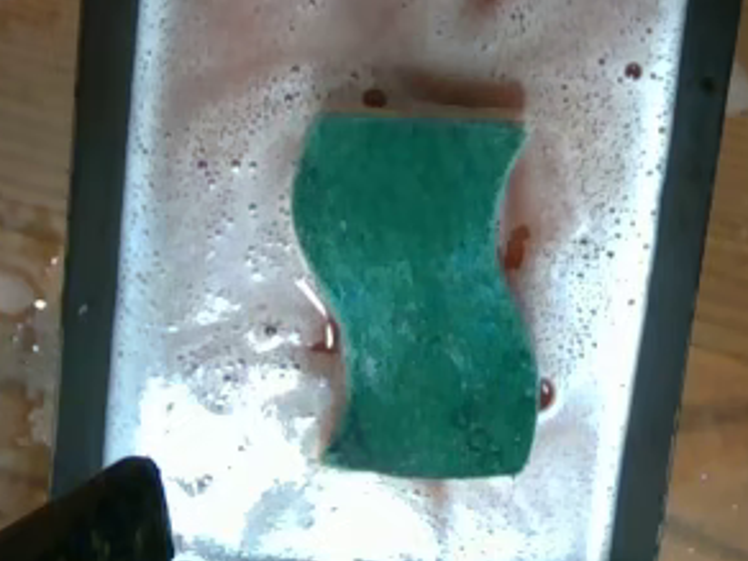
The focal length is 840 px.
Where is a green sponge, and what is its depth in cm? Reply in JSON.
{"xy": [400, 175], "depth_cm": 25.1}
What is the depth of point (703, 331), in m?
0.304
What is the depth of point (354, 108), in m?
0.269
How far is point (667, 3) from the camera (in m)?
0.276
